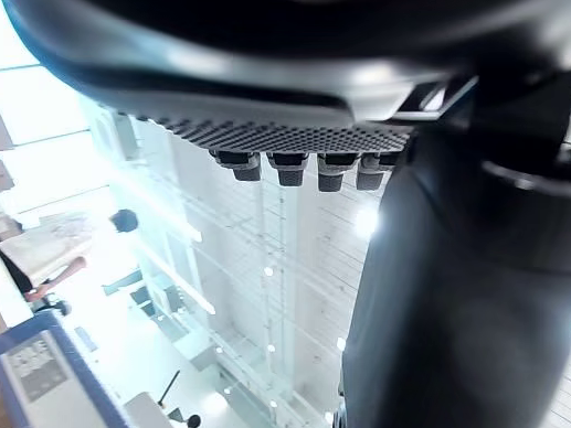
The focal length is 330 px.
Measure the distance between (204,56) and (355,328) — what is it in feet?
0.168

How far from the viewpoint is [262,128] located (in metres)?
0.067

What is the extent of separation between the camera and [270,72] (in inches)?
1.83

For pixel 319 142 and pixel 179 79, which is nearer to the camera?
pixel 179 79

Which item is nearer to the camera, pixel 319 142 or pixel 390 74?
pixel 390 74

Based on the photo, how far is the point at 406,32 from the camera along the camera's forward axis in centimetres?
3.9

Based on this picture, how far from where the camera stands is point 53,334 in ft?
0.606

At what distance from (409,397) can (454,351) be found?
1.1cm

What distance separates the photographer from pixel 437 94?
4.8cm

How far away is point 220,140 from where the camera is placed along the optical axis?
0.081 m

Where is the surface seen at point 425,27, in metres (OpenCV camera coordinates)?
(0.017, -0.022, 0.039)

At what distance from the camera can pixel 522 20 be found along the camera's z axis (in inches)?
1.40

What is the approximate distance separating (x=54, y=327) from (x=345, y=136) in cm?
20.0

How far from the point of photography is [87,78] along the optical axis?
0.171 ft

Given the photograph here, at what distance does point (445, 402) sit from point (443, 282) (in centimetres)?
1.9

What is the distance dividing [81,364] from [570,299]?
204 mm

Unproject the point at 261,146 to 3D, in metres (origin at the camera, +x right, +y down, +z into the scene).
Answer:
(-0.006, -0.017, 0.085)

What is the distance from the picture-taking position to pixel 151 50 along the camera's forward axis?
1.80 inches

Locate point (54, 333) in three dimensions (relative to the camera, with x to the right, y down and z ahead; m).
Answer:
(-0.124, 0.065, 0.185)
